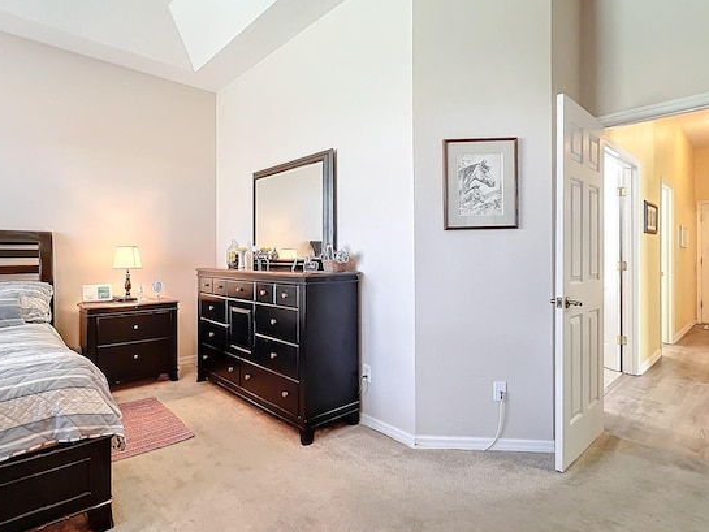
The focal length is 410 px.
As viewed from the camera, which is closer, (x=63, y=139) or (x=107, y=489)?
(x=107, y=489)

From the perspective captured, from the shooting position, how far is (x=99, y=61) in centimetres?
363

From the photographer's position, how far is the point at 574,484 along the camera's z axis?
2178 millimetres

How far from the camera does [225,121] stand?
4323 mm

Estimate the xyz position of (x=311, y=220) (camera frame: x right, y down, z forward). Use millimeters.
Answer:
(-351, -370, 3270)

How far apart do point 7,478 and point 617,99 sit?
3.75m

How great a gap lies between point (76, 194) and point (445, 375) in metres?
3.48

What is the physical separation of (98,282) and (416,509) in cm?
335

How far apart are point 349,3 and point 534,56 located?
1350 mm

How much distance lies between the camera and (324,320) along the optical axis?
2.67 metres

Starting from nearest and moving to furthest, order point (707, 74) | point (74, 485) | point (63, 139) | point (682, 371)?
point (74, 485), point (707, 74), point (63, 139), point (682, 371)

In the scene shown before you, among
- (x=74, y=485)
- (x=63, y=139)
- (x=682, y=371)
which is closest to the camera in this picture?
(x=74, y=485)

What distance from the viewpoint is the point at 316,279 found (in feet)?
8.54

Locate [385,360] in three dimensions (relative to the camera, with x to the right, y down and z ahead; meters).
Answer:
(0.20, 0.63, 2.77)

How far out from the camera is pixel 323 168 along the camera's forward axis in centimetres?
312

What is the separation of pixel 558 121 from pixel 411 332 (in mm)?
1452

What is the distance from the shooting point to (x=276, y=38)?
334 centimetres

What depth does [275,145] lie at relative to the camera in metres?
3.65

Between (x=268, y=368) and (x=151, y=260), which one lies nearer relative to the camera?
(x=268, y=368)

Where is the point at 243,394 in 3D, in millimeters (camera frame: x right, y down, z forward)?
(-851, 982, 3134)

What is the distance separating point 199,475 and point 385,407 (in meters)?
1.20

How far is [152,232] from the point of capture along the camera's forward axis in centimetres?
404

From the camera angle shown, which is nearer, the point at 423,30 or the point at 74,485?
the point at 74,485
